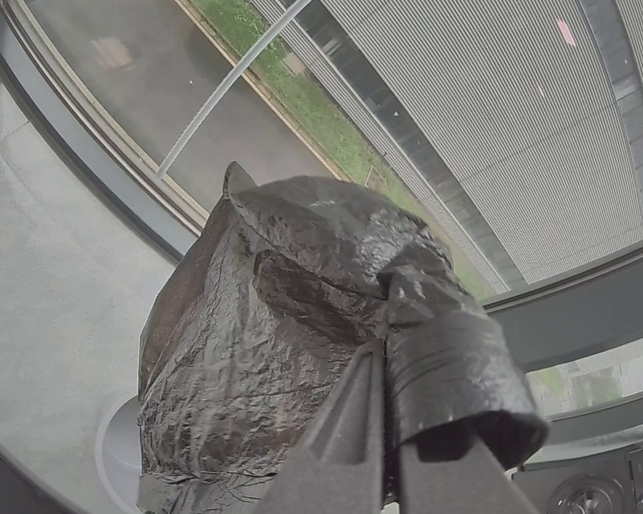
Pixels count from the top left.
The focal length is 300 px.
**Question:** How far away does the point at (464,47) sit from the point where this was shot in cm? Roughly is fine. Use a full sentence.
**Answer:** The scene depth at the point at (464,47) is 30 cm.

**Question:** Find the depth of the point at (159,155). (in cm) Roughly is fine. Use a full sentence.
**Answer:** The point at (159,155) sits 59 cm from the camera.

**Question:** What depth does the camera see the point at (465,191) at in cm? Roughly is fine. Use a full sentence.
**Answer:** Relative to the camera, the point at (465,191) sits at a depth of 47 cm.

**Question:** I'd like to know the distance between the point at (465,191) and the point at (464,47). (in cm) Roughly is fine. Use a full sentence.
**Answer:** The vector from the point at (465,191) to the point at (464,47) has a length of 25 cm.

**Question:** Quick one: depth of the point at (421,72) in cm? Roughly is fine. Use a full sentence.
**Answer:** The depth of the point at (421,72) is 35 cm.

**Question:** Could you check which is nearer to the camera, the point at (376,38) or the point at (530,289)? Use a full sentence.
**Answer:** Between the point at (376,38) and the point at (530,289), the one that comes first in depth is the point at (376,38).

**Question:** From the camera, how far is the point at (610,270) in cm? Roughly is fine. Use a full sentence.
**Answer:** The estimated depth of the point at (610,270) from the camera is 46 cm.

